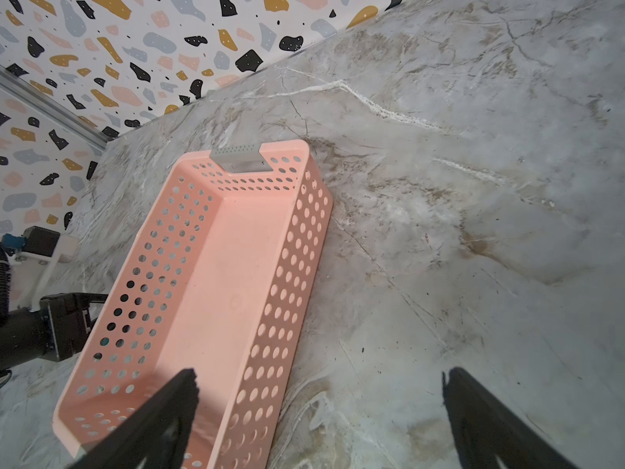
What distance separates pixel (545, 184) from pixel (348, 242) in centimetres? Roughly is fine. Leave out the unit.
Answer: 18
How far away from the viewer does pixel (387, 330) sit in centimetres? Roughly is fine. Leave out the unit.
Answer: 23
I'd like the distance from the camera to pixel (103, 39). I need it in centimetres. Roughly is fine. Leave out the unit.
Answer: 53
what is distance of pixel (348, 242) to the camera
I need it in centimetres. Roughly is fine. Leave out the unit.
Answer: 28
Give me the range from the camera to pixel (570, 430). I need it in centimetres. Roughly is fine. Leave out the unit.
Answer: 16
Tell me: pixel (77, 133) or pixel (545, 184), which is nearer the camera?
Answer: pixel (545, 184)
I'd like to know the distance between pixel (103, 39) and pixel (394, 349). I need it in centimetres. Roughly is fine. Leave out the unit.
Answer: 72
